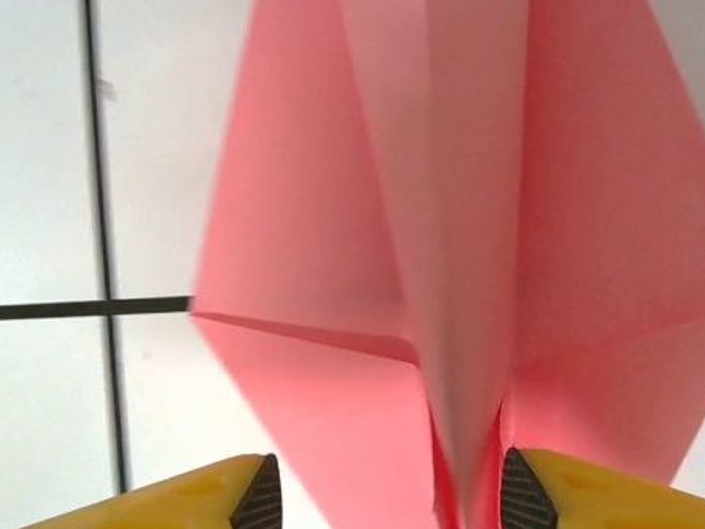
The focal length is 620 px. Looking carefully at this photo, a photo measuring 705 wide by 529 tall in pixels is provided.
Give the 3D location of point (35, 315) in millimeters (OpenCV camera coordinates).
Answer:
(-85, 14, 168)

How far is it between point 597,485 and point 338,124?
0.327ft

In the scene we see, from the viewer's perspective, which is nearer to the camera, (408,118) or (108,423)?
(408,118)

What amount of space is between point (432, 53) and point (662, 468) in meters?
0.104

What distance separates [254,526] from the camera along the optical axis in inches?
3.13

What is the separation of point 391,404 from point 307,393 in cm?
2.1

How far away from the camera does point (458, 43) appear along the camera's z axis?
133mm

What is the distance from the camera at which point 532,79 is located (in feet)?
0.444

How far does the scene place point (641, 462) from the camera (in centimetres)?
13.2

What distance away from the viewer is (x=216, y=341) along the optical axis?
156 millimetres

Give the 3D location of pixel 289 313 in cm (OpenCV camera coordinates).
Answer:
(-1.5, 1.2, 15.1)

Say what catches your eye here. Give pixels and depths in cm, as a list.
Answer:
- paper plane [472,233]: 13.2 cm

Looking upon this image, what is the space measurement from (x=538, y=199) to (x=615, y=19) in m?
0.042

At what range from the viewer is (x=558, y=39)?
133 millimetres

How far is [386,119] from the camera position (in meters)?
0.140

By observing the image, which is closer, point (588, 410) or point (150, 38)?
point (588, 410)

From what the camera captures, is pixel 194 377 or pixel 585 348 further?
pixel 194 377

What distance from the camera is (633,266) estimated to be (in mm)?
131
